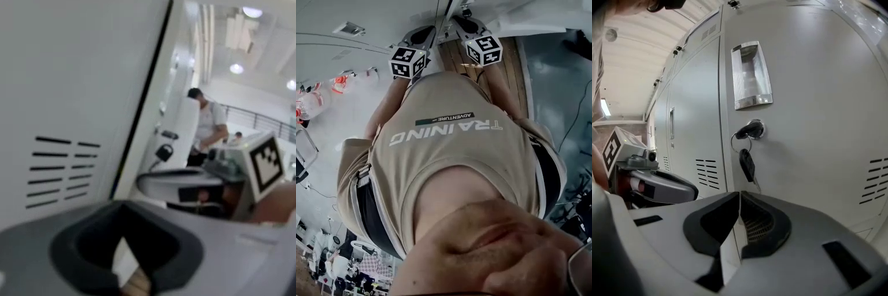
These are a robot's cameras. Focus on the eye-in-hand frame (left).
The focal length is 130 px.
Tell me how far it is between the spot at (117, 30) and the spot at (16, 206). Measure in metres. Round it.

approximately 0.17 metres

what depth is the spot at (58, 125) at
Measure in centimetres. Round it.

approximately 8 centimetres

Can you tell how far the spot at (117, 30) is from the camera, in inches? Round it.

approximately 4 inches

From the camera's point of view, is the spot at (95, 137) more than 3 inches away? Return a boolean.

true

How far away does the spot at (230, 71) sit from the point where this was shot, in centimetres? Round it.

approximately 471 centimetres

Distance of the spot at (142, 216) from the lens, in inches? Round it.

approximately 3 inches

